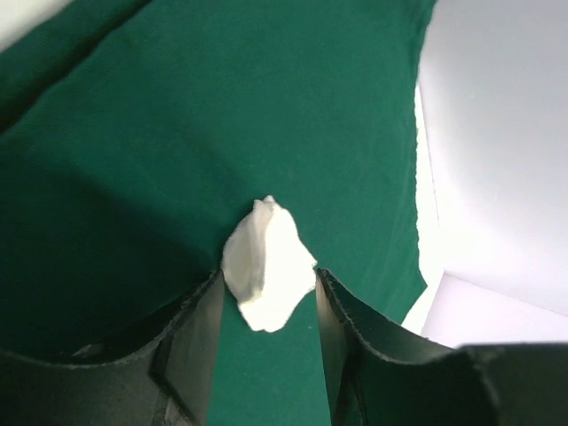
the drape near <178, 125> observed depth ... 4.7 in
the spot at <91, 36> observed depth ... 3.6 in
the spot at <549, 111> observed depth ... 11.5 in
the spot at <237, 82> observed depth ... 5.3 in
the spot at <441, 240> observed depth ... 29.1 in
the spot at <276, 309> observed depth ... 7.8 in
